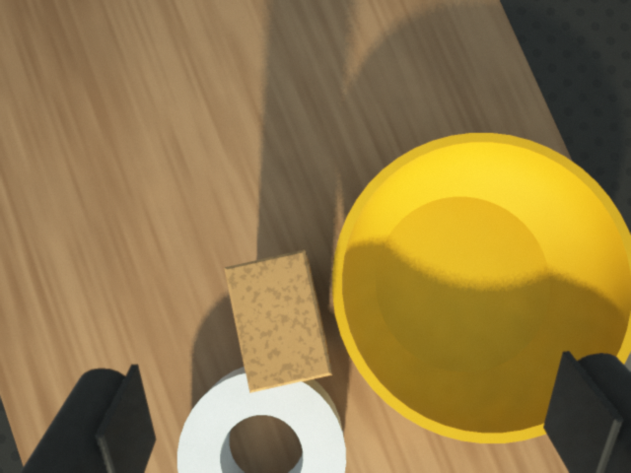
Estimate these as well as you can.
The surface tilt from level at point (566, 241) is 44 deg.
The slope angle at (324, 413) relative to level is 1 deg.
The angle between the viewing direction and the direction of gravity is 5 deg.
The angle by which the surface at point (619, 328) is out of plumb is 3 deg.
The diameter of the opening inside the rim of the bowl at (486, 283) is 106 mm.
